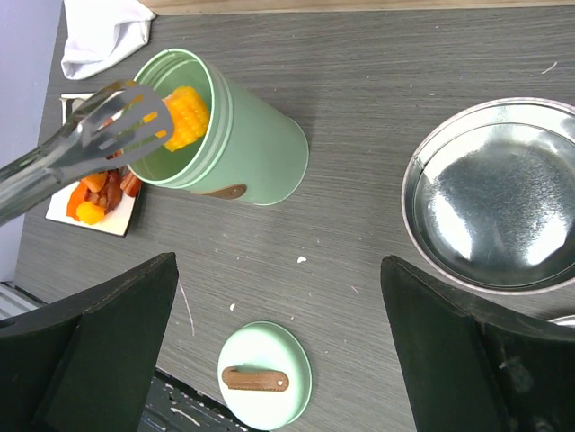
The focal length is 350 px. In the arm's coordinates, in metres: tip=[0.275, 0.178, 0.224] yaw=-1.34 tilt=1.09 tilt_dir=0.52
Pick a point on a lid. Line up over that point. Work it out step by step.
Lid: at (262, 357)
Going straight down, the gripper lands at: (388, 266)
Gap right in the picture ≈ -0.127 m
Gap up in the picture ≈ -0.094 m
Picture right, in the arm's axes = (cos(yaw), sin(yaw)) = (cos(-1.34), sin(-1.34)) = (0.229, -0.973)
Picture up, in the arm's axes = (-sin(yaw), cos(yaw)) = (0.973, 0.229)
Move = gap right × picture right + gap up × picture up = -0.127 × (0.229, -0.973) + (-0.094) × (0.973, 0.229) = (-0.121, 0.102) m
Goal = tip + move = (0.275, 0.178) + (-0.121, 0.102) = (0.154, 0.280) m
Distance to move = √((-0.121)² + 0.102²) = 0.158 m
Lined up to begin with (within 0.02 m)? 0.158 ≥ 0.02, so no
